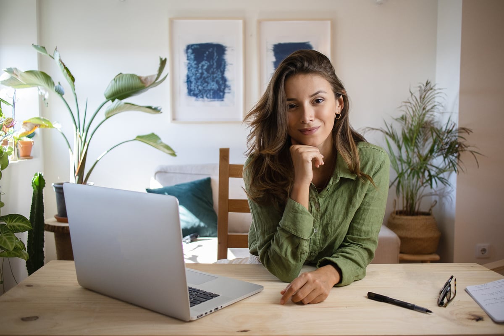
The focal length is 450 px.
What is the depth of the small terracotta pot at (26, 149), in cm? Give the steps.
Edge pixels: (25, 140), (25, 158)
Physical size across the view: about 13.1 cm
Apparent size = 158 - 140 = 18 px
Depth = focal length * physical size / apparent size = 450 * 13.1 / 18 = 327.5 cm
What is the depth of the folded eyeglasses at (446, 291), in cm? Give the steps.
Edge pixels: (456, 278), (437, 305)
Physical size across the view: about 7.5 cm
Apparent size = sqrt((456 - 437)^2 + (305 - 278)^2) = 33 px
Depth = focal length * physical size / apparent size = 450 * 7.5 / 33 = 102.3 cm
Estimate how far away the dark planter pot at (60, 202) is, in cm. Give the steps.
Edge pixels: (57, 182), (61, 217)
Physical size across the view: about 23.4 cm
Apparent size = sqrt((61 - 57)^2 + (217 - 182)^2) = 35 px
Depth = focal length * physical size / apparent size = 450 * 23.4 / 35 = 300.9 cm
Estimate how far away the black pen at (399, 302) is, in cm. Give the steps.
Edge pixels: (367, 294), (432, 312)
Physical size across the view: about 15.0 cm
Apparent size = sqrt((432 - 367)^2 + (312 - 294)^2) = 67 px
Depth = focal length * physical size / apparent size = 450 * 15.0 / 67 = 100.7 cm
